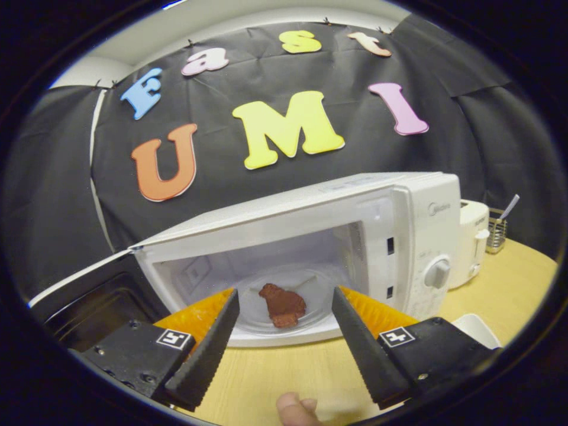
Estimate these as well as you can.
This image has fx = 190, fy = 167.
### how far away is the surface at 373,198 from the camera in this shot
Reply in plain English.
Estimated at 182 millimeters.

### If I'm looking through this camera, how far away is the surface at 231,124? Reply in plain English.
The surface at 231,124 sits about 588 millimeters away.

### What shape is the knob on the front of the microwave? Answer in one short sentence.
The knob is round.

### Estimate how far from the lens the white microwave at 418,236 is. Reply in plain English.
It's 156 millimeters away.

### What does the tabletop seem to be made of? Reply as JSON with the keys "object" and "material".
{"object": "tabletop", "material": "wood or wood-look laminate"}

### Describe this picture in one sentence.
A gripper with two orange and black fingers faces an open white microwave with a brown piece of what looks like food inside, in front of a black cloth backdrop decorated with colorful letters.

